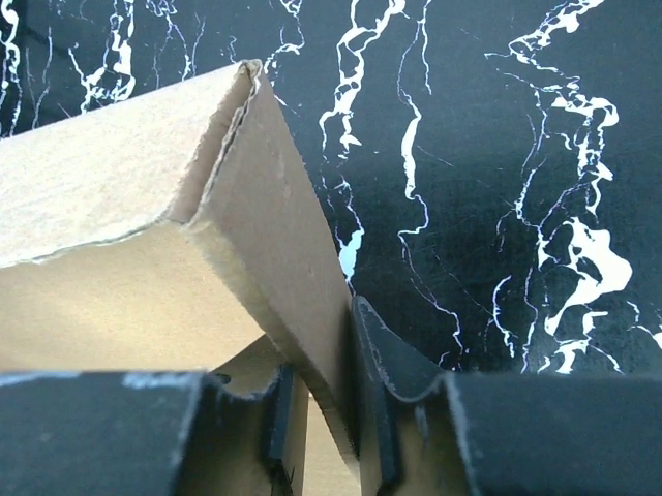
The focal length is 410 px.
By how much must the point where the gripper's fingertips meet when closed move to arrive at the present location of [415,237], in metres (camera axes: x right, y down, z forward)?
(0.046, -0.028, 0.075)

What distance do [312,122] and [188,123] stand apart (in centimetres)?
17.4

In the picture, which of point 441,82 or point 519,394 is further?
point 441,82

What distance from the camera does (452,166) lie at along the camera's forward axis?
224 millimetres

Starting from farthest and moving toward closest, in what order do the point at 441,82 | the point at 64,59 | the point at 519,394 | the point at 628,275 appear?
1. the point at 64,59
2. the point at 441,82
3. the point at 628,275
4. the point at 519,394

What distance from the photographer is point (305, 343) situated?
9.3cm

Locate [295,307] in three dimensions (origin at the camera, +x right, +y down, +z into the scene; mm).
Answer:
(-9, 13, 94)

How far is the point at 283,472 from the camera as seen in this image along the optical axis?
0.07m

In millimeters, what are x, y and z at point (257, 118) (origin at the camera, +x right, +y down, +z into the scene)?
(-19, -33, 99)

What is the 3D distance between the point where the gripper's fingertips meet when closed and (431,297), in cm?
8.7

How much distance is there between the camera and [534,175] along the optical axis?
0.21 metres

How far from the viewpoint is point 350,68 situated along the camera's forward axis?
0.831 ft

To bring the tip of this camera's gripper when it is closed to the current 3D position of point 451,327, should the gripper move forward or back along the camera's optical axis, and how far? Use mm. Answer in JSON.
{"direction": "forward", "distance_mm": 62}

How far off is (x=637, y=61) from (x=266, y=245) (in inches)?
8.79

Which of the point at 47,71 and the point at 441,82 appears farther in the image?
the point at 47,71

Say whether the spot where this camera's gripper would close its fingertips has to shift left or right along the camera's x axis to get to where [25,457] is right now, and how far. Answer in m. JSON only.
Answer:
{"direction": "left", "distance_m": 0.021}

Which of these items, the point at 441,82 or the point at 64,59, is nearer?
the point at 441,82

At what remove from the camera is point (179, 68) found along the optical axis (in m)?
0.30

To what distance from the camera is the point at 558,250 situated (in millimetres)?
200

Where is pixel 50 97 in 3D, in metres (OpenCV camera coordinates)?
(-0.244, -0.133, 0.344)

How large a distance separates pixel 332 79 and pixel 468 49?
0.08 meters

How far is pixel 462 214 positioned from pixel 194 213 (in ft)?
0.58

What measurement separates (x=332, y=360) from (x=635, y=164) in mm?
184

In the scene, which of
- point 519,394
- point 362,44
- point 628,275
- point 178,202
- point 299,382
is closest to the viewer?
point 519,394

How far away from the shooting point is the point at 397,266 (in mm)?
225

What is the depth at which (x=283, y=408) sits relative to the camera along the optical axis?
0.237ft

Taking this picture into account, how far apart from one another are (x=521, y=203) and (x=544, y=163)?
23 mm
